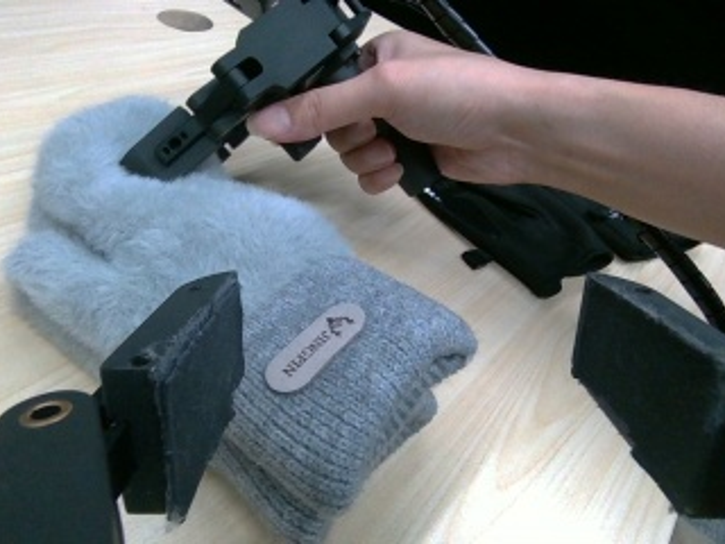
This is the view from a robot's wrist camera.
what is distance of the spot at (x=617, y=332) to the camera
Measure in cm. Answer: Depth: 9 centimetres.
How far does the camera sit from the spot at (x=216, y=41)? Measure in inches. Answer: Somewhere near 17 inches.
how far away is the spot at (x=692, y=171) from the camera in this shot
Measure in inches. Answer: 9 inches from the camera.
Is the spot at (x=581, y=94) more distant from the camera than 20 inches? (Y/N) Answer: N
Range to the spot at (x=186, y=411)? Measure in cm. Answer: Depth: 7 centimetres.
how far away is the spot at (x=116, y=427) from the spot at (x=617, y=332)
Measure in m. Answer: 0.08 metres
